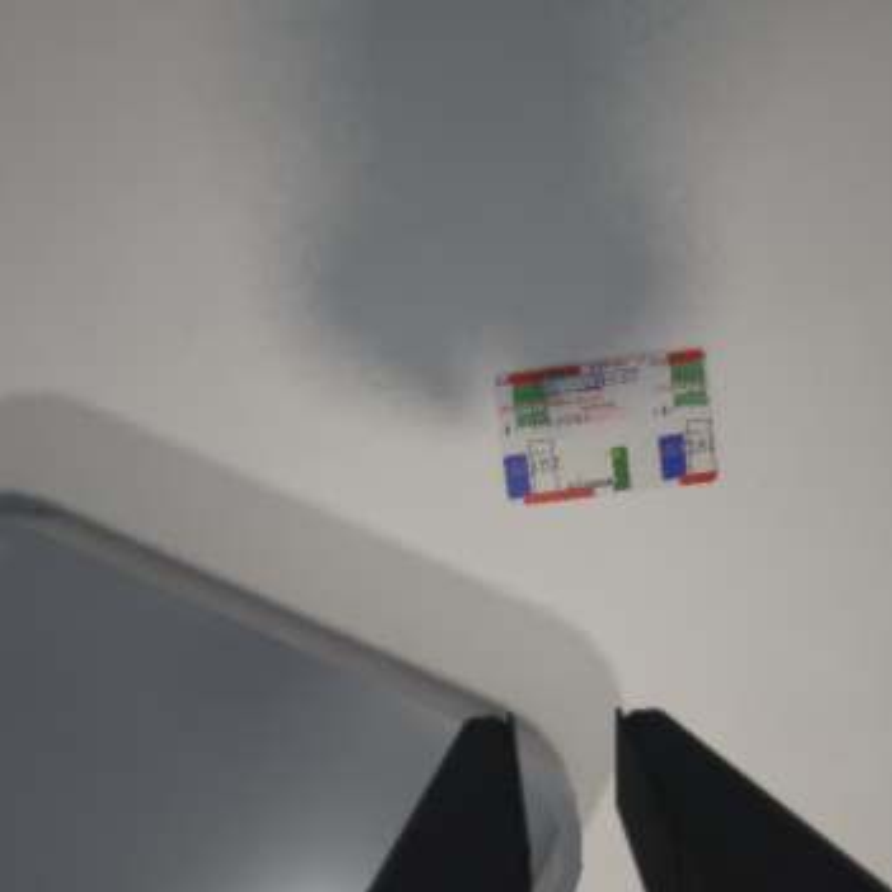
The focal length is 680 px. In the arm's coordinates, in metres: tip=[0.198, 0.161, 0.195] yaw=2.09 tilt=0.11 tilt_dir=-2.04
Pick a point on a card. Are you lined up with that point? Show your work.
Card: pixel (606, 428)
Going straight down, the gripper lands at: (529, 543)
Error right in the image ≈ 0.033 m
Error up in the image ≈ 0.047 m
Image right, in the arm's axes = (cos(yaw), sin(yaw)) = (cos(2.09), sin(2.09)) = (-0.496, 0.868)
Image up, in the arm's axes = (-sin(yaw), cos(yaw)) = (-0.868, -0.496)
Move = error right × image right + error up × image up = 0.033 × (-0.496, 0.868) + 0.047 × (-0.868, -0.496) = (-0.057, 0.005) m
New position = tip + move = (0.198, 0.161) + (-0.057, 0.005) = (0.141, 0.166) m
Length of the move = √((-0.057)² + 0.005²) = 0.057 m
Lined up (within 0.02 m)? 0.057 ≥ 0.02, so no
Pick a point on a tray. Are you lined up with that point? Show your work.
Tray: pixel (125, 768)
Going straight down, the gripper lands at: (529, 543)
Error right in the image ≈ -0.180 m
Error up in the image ≈ -0.093 m
Image right, in the arm's axes = (cos(yaw), sin(yaw)) = (cos(2.09), sin(2.09)) = (-0.496, 0.868)
Image up, in the arm's axes = (-sin(yaw), cos(yaw)) = (-0.868, -0.496)
Move = error right × image right + error up × image up = -0.180 × (-0.496, 0.868) + (-0.093) × (-0.868, -0.496) = (0.170, -0.110) m
New position = tip + move = (0.198, 0.161) + (0.170, -0.110) = (0.368, 0.051) m
Length of the move = √(0.170² + (-0.110)²) = 0.202 m
Lined up (within 0.02 m)? 0.202 ≥ 0.02, so no
